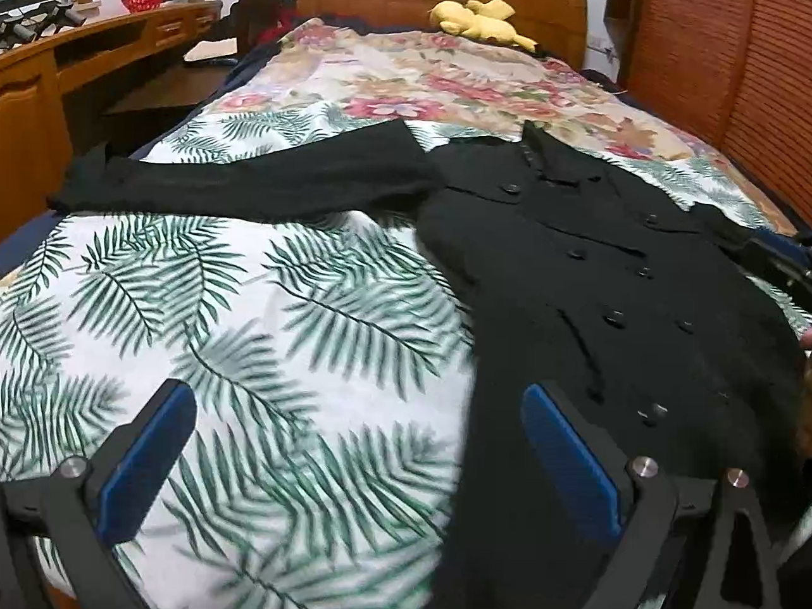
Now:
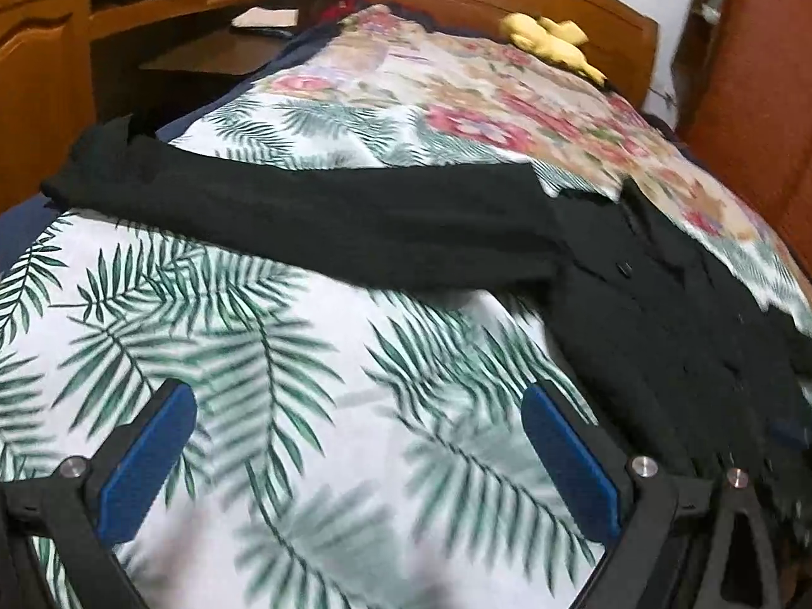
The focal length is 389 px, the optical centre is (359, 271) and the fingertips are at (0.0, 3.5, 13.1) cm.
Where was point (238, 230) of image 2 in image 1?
[186, 204]
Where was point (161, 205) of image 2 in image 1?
[134, 198]
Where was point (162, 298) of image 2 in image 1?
[137, 250]
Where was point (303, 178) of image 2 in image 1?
[231, 165]
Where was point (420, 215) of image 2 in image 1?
[311, 171]
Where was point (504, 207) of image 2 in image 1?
[374, 154]
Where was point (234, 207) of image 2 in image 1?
[184, 191]
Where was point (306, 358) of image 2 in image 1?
[225, 263]
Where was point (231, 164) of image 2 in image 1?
[183, 166]
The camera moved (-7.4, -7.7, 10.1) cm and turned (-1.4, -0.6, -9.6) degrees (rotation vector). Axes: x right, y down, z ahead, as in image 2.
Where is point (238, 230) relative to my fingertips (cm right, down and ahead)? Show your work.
In image 1: (186, 204)
Lens distortion: too large to triangulate
Depth by eye ≈ 25.9 cm
Right of the camera ≈ -8.4 cm
Down from the camera ≈ -2.8 cm
Offset = (right, down, depth) − fingertips = (-8.4, -2.8, 25.9) − (0.0, 3.5, 13.1) = (-8.4, -6.3, 12.8) cm
Between the fingers? no
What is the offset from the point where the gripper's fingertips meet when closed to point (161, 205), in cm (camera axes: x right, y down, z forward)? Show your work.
In image 1: (134, 198)
Lens distortion: too large to triangulate
Depth by eye ≈ 25.8 cm
Right of the camera ≈ -14.6 cm
Down from the camera ≈ -4.8 cm
Offset = (right, down, depth) − fingertips = (-14.6, -4.8, 25.8) − (0.0, 3.5, 13.1) = (-14.6, -8.3, 12.7) cm
Between the fingers? no
